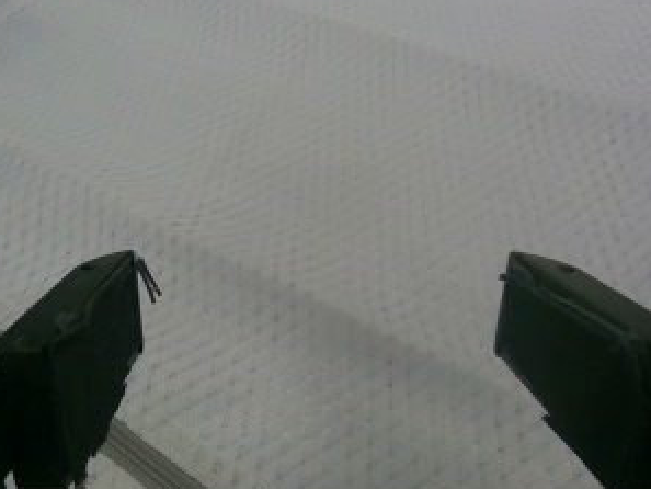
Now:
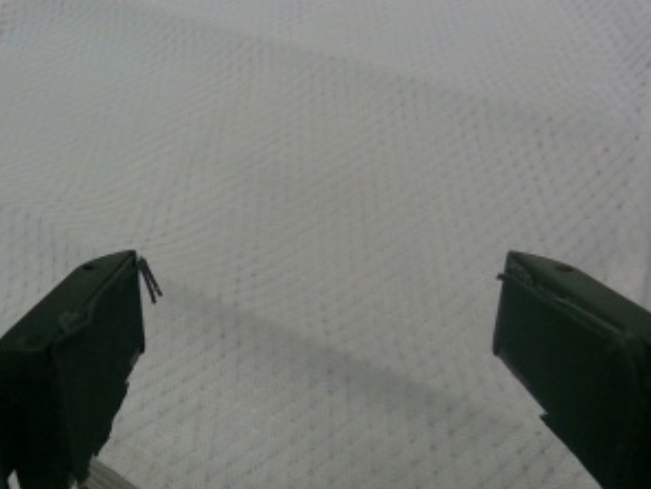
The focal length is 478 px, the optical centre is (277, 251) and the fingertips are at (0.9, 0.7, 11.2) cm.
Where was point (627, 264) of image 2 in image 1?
out of view
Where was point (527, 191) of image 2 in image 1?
[599, 189]
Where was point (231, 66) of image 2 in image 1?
[285, 44]
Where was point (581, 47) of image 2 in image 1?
out of view
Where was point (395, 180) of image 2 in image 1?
[456, 170]
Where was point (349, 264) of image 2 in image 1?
[408, 252]
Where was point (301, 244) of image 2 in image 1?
[358, 229]
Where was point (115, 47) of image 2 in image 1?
[164, 19]
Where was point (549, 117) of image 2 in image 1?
[624, 112]
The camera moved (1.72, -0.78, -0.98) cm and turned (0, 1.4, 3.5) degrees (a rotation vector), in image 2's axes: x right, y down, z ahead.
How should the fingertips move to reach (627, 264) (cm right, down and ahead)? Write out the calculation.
Match in image 1: out of view, so can't triangulate
Depth by eye ≈ 19.3 cm
Right of the camera ≈ 14.3 cm
Down from the camera ≈ 0.5 cm
Offset = (right, down, depth) - fingertips = (14.3, 0.5, 19.3) - (0.9, 0.7, 11.2) = (13.4, -0.2, 8.1) cm
Between the fingers? no
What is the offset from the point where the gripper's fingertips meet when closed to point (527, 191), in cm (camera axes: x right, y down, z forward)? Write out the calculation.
Match in image 1: (599, 189)
Lens distortion: small
Corrected for the turn = (599, 189) rotated by (0, -1.4, -3.5) degrees = (578, 171)
Disparity in x = 578 - 527 = 51 px
Pixels from centre = 578 - 277 = 301 px
Depth = (focal length × move right - pixels from centre × move ahead) / disparity = (478 × 1.72 - 301 × (-0.98)) / 51 = (822.16 - (-294.98)) / 51 = 1117.14 / 51 = 21.9 cm
Right of the camera = (x - centre x) × depth / focal length = (527 - 277) × 21.9 / 478 = 11.5 cm
Down from the camera = (y - centre y) × depth / focal length = (191 - 251) × 21.9 / 478 = -2.7 cm
Offset = (right, down, depth) - fingertips = (11.5, -2.7, 21.9) - (0.9, 0.7, 11.2) = (10.6, -3.4, 10.7) cm
Between the fingers? no
